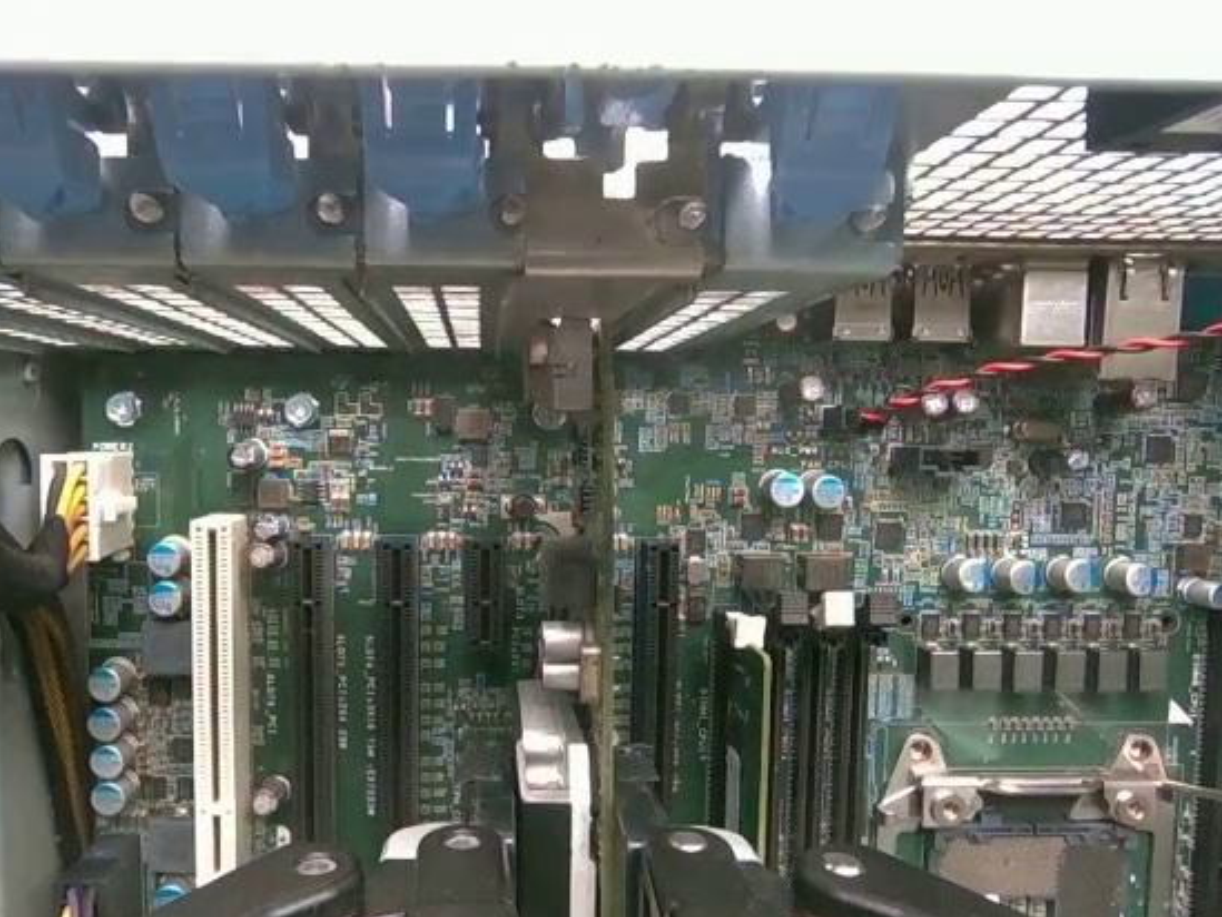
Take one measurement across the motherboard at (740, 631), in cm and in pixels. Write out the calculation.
True size ≈ 27.5 cm
Endpoints: (89, 586), (1203, 663)
Size in pixels = √((1203 - 89)² + (663 - 586)²) = 1117 px
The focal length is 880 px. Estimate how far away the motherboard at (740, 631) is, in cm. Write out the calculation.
Distance = focal length · true size / size in pixels = 880 · 27.5 / 1117 = 21.7 cm
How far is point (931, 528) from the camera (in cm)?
21.2
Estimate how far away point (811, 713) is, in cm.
21.1
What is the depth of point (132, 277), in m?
0.107
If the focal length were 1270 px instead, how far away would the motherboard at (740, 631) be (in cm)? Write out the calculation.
Distance = focal length · true size / size in pixels = 1270 · 27.5 / 1117 = 31.3 cm
